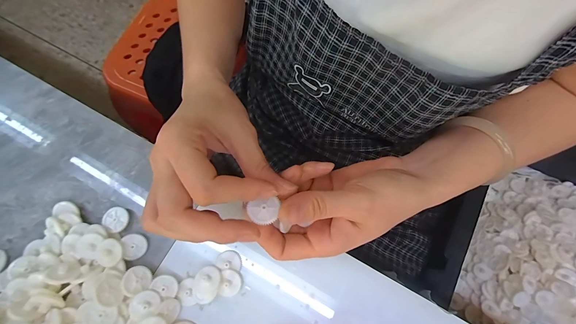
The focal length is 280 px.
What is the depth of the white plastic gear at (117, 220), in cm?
23.9
